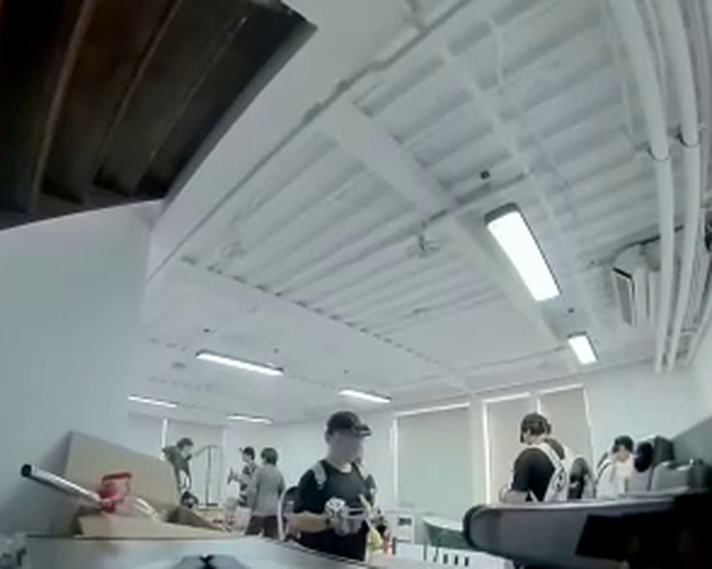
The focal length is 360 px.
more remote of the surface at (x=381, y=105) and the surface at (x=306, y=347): The surface at (x=306, y=347)
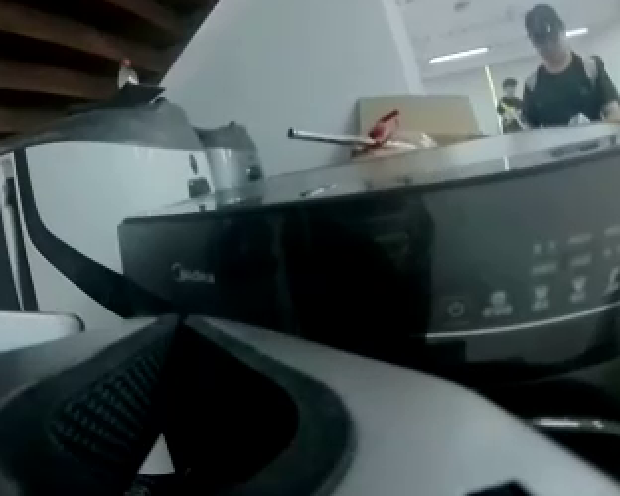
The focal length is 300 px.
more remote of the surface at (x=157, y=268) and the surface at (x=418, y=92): The surface at (x=418, y=92)
